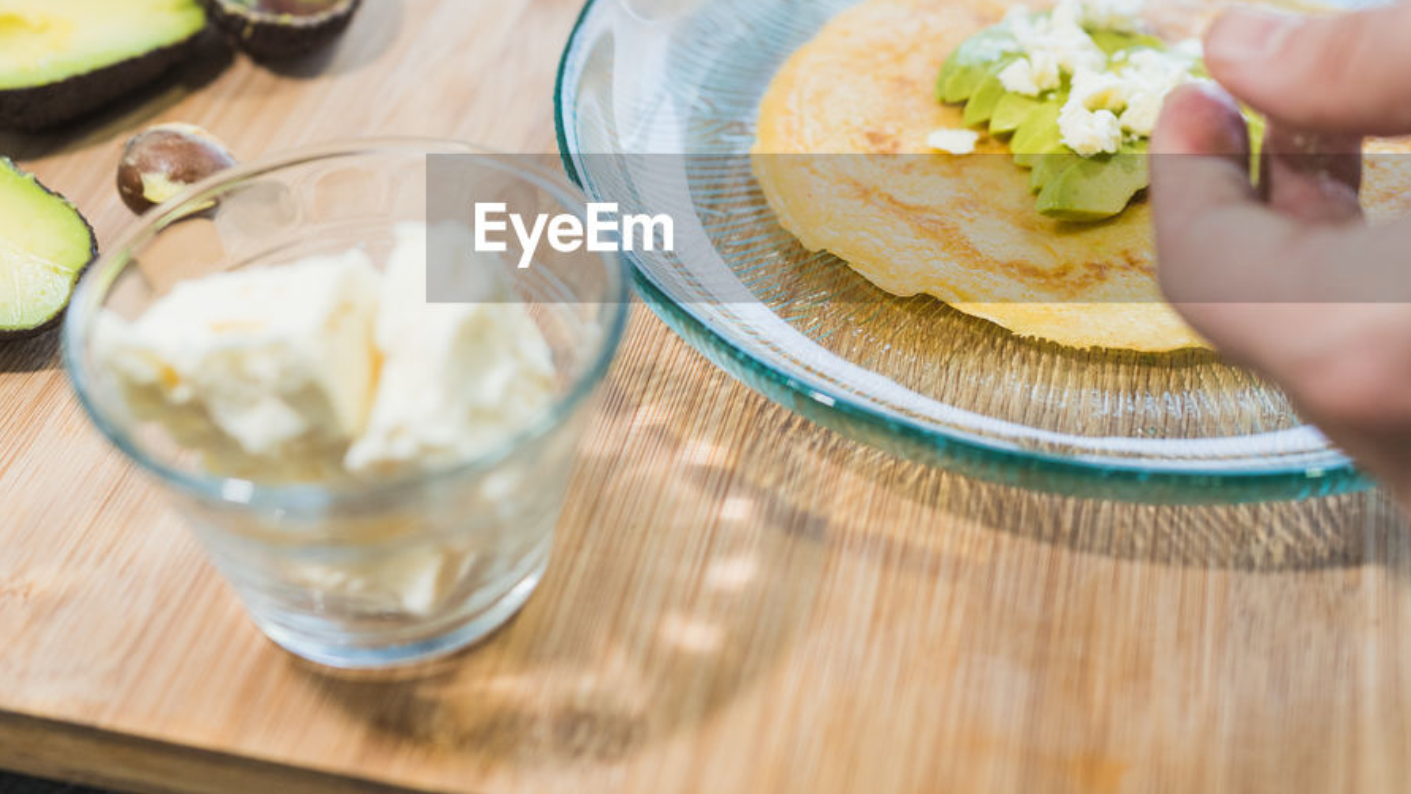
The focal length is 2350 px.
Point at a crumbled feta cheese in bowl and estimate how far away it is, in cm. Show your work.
Location: (352, 390)
Opposite edges: (149, 216), (547, 557)
Size in pixels = sqrt((547 - 149)**2 + (557 - 216)**2) = 524 px
True size ~ 9.9 cm
Depth = focal length * true size / size in pixels = 2350 * 9.9 / 524 = 44.4 cm
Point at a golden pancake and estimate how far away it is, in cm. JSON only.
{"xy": [984, 187], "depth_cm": 57.3}
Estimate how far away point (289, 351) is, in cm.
42.7
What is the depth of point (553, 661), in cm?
47.1
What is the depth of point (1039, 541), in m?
0.489
